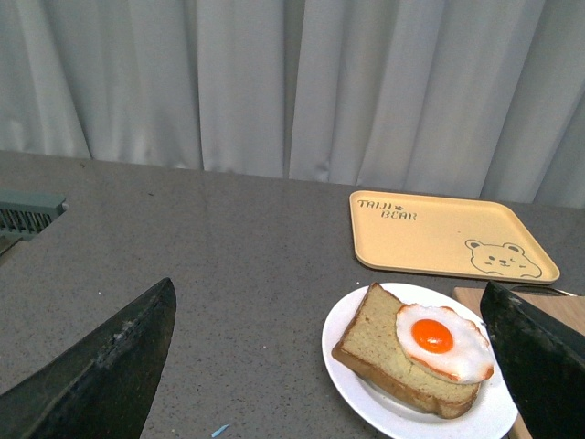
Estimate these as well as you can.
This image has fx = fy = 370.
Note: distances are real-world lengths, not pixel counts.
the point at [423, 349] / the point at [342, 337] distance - 79 mm
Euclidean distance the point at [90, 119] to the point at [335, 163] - 521 mm
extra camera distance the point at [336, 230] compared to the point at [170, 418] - 285 mm
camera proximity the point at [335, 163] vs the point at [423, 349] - the point at [423, 349]
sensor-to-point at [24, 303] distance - 446 mm
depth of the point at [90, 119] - 761 mm
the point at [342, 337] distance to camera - 374 mm
